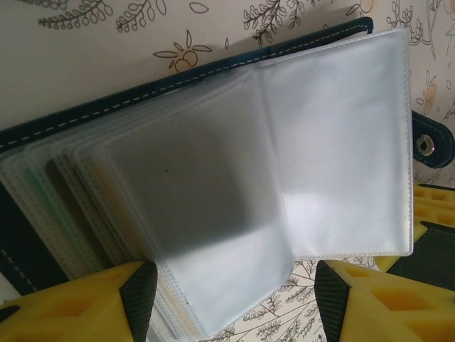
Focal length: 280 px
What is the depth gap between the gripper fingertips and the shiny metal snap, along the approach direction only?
approx. 4.6 cm

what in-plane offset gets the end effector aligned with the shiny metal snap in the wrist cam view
right: 8.5 cm, then up: 2.9 cm

